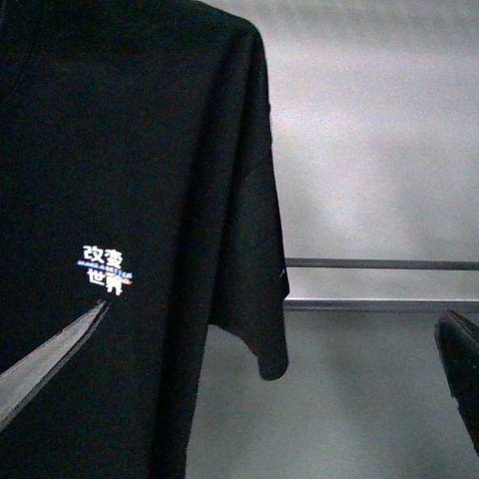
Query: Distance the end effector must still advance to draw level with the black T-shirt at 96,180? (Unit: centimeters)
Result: 19.2 cm
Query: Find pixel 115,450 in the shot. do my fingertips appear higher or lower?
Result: higher
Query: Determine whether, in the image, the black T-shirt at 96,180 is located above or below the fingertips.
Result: above
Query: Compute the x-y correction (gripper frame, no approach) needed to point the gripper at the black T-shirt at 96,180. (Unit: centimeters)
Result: 11.0 cm left, 3.6 cm down
